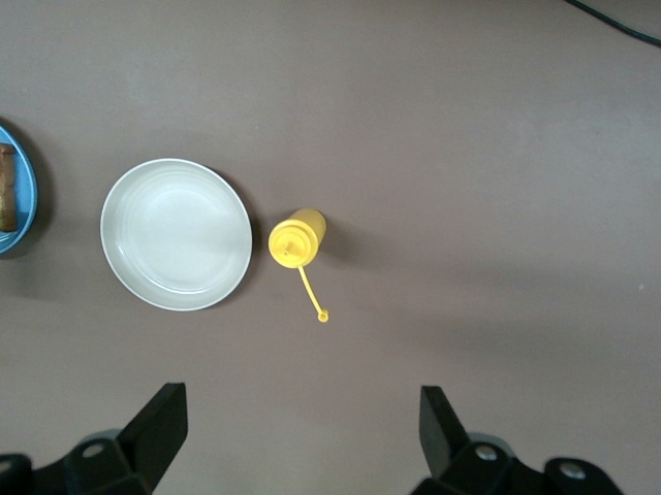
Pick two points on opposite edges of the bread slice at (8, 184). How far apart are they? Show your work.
True size ≈ 11.2 cm
Endpoints: (8, 144), (8, 231)
Apparent size = 231 - 144 = 87 px
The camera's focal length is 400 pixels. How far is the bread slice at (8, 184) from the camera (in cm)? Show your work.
Depth = focal length × true size / apparent size = 400 × 11.2 / 87 = 51.5 cm
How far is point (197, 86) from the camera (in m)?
0.492
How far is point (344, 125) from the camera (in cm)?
49.2
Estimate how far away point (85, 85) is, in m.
0.500
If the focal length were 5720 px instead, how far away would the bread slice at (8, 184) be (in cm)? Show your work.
Depth = focal length × true size / apparent size = 5720 × 11.2 / 87 = 736.4 cm
